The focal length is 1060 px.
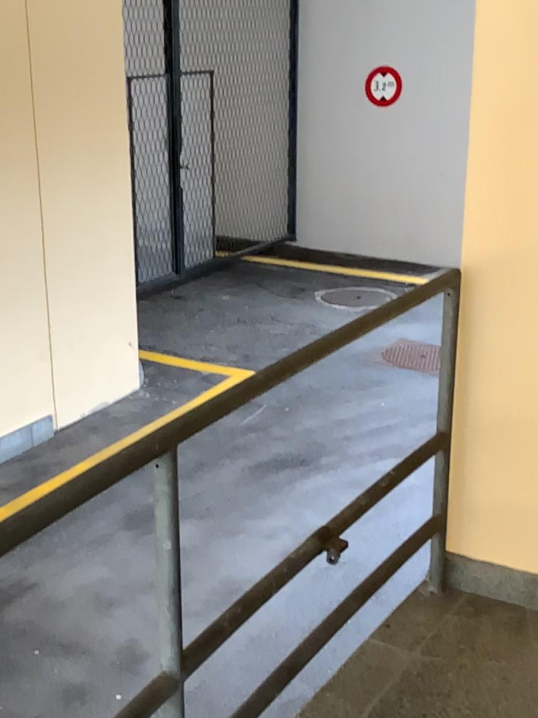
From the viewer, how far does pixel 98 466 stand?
5.46 feet

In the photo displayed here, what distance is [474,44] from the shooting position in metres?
2.73

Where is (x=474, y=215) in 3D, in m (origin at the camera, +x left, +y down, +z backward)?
(-0.54, -0.38, -2.84)

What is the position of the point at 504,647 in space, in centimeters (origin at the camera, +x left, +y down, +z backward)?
(-61, 75, -283)

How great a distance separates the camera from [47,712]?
391 centimetres

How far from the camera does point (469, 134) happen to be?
2.77 meters

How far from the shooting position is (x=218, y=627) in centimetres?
198

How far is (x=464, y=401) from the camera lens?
298 centimetres

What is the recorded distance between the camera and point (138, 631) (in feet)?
14.8

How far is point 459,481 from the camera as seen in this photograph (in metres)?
3.07

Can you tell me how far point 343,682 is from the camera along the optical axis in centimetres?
264
